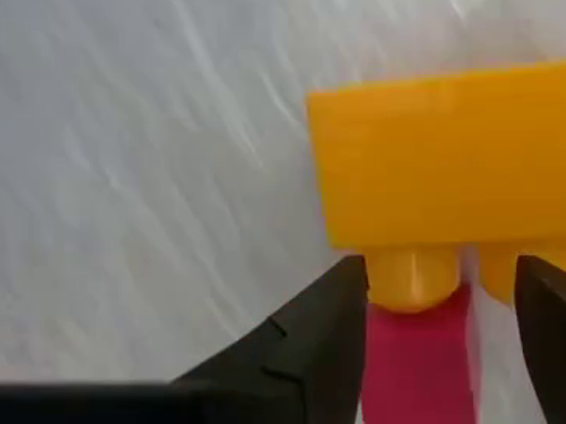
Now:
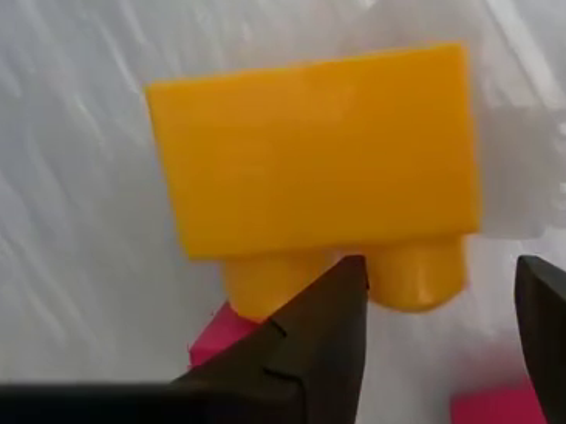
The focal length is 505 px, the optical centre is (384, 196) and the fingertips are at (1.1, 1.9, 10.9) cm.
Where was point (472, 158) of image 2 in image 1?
out of view
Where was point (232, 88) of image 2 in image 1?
[376, 101]
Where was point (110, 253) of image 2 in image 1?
[266, 249]
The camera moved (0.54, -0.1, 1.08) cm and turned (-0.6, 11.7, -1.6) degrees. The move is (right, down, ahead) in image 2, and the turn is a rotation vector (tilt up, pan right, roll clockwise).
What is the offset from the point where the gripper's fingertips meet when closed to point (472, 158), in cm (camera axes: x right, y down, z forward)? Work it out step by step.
In image 1: out of view, so can't triangulate
Depth by eye ≈ 9.9 cm
Right of the camera = (x − centre x) × depth / focal length = (472 − 384) × 9.9 / 505 = 1.7 cm
Down from the camera = (y − centre y) × depth / focal length = (158 − 196) × 9.9 / 505 = -0.7 cm
Offset = (right, down, depth) − fingertips = (1.7, -0.7, 9.9) − (1.1, 1.9, 10.9) = (0.6, -2.6, -1.0) cm
Would the fingertips close on that exact spot? no
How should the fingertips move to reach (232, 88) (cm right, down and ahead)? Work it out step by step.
In image 1: (376, 101)
Lens distortion: small
Corrected for the turn = (376, 101) rotated by (0.6, -11.7, 1.6) degrees = (274, 91)
Parallax in x = 274 − 232 = 42 px
Pixels from centre = 274 − 384 = -110 px
Depth = (focal length × move right − pixels from centre × move ahead) / parallax = (505 × 0.54 − (-110) × 1.08) / 42 = (272.7 − (-118.8)) / 42 = 391.5 / 42 = 9.3 cm
Right of the camera = (x − centre x) × depth / focal length = (232 − 384) × 9.3 / 505 = -2.8 cm
Down from the camera = (y − centre y) × depth / focal length = (88 − 196) × 9.3 / 505 = -2.0 cm
Offset = (right, down, depth) − fingertips = (-2.8, -2.0, 9.3) − (1.1, 1.9, 10.9) = (-3.9, -3.9, -1.6) cm
Would the fingertips close on that exact spot? no
